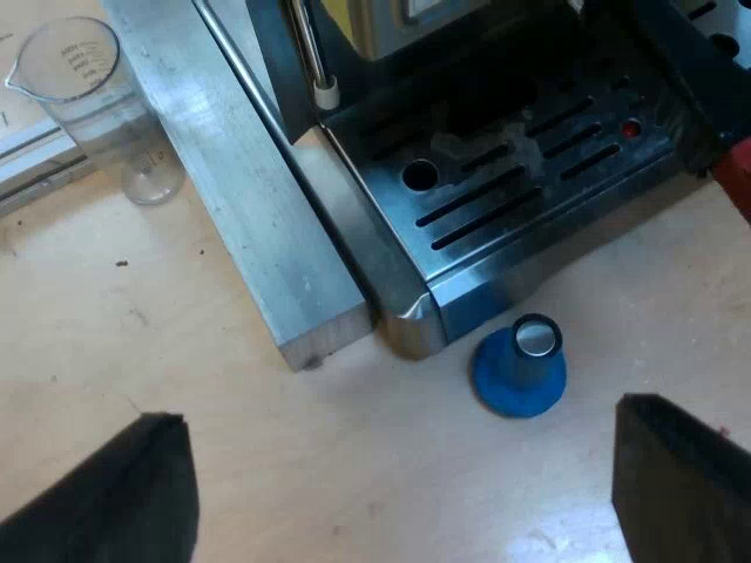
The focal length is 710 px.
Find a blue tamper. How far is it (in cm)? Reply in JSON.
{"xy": [520, 366], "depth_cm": 33.9}
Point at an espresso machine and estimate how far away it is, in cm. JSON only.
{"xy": [493, 151], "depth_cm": 38.3}
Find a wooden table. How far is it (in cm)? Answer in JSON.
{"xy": [176, 340], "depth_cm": 41.4}
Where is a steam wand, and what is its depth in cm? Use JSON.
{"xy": [313, 53], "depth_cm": 33.8}
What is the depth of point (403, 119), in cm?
39.2
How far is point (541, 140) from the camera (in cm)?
38.3
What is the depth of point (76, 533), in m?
0.081
